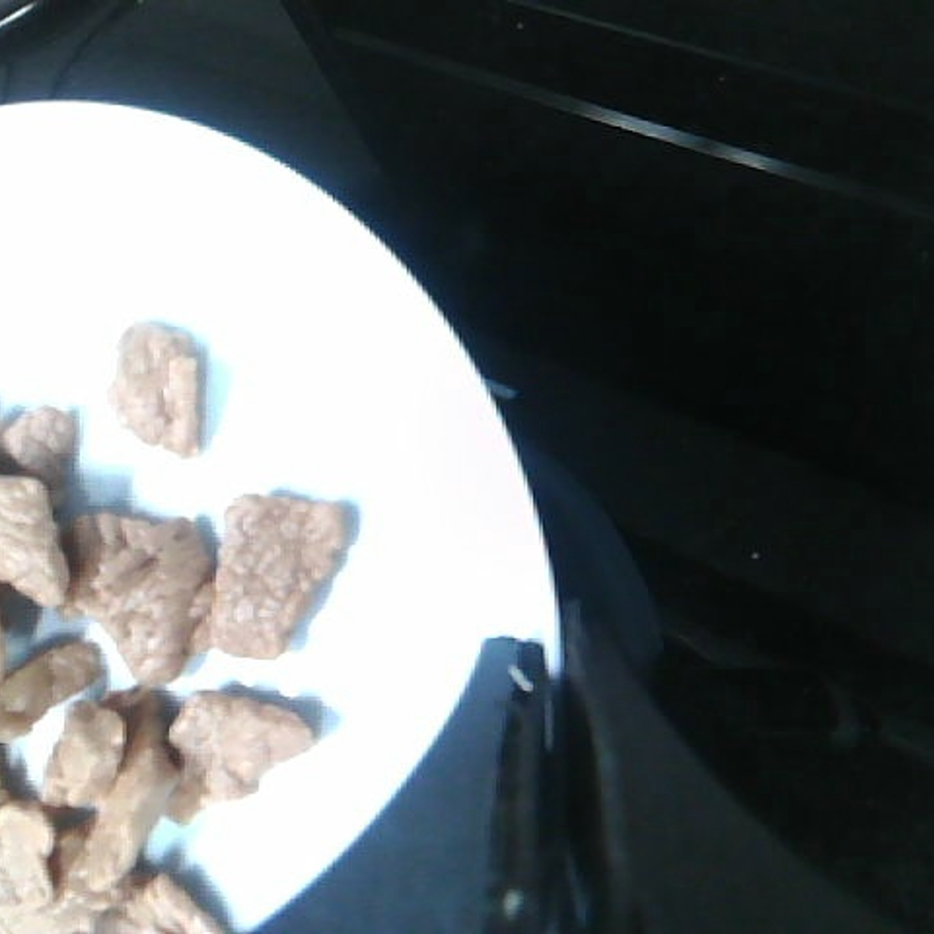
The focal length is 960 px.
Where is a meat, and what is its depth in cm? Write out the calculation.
Location: (287, 543)
Edge pixels: (265, 658), (293, 499)
Apparent size = sqrt((293 - 265)^2 + (658 - 499)^2) = 161 px
Physical size: about 2.6 cm
Depth = focal length * physical size / apparent size = 960 * 2.6 / 161 = 15.5 cm
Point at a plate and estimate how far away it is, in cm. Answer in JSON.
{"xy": [78, 222], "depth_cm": 15.8}
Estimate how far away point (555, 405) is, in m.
0.198
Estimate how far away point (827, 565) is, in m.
0.180
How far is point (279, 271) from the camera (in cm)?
14.7
